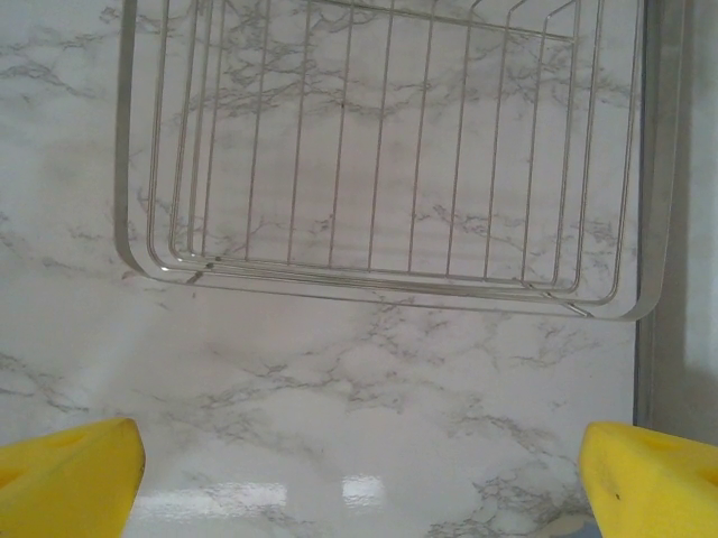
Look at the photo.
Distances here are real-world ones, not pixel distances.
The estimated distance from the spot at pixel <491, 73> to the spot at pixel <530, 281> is 17.6 centimetres.
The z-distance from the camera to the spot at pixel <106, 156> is 32.7 centimetres.
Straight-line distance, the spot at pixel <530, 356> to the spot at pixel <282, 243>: 22.6 centimetres.
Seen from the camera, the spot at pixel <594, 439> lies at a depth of 8.9 centimetres.
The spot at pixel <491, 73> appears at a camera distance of 36.3 centimetres.
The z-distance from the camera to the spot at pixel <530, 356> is 37.1 centimetres.
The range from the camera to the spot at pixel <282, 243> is 34.3 centimetres.
